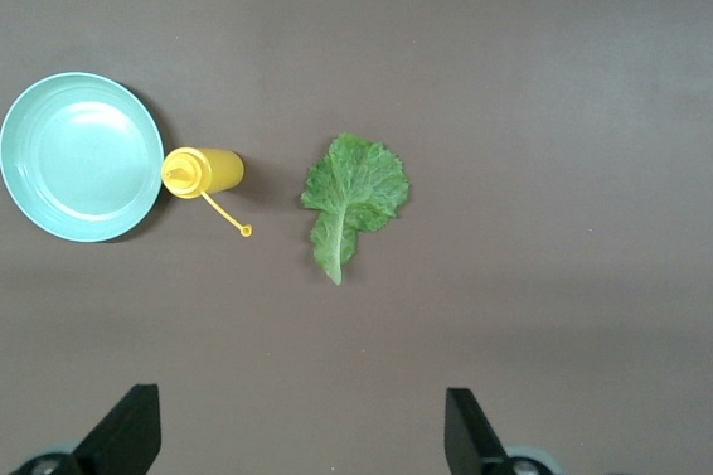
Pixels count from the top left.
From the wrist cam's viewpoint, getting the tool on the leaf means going up.
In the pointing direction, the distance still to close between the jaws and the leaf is 16.5 inches.
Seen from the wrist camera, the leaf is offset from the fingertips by 1.4 inches right.
